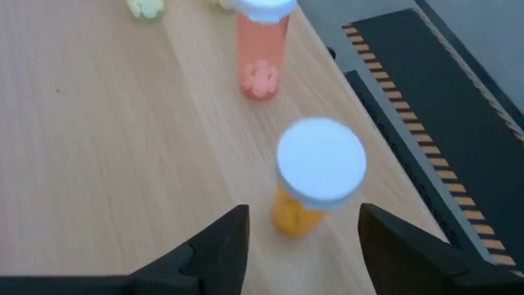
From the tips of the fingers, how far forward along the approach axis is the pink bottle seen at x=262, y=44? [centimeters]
4.5 cm.

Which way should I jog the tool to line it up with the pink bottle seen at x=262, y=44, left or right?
Left.

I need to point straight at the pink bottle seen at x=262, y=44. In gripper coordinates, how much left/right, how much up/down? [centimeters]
Left: 1.7 cm, up: 6.0 cm.

